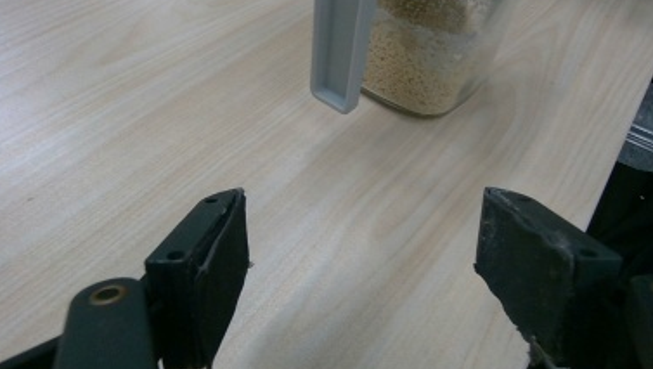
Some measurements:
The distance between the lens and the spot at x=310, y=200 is 6 in.
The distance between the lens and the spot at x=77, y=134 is 7 in.
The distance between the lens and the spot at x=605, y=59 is 9 in.
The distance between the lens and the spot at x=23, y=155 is 7 in.
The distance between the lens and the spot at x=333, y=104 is 6 in.
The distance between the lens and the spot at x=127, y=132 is 7 in.
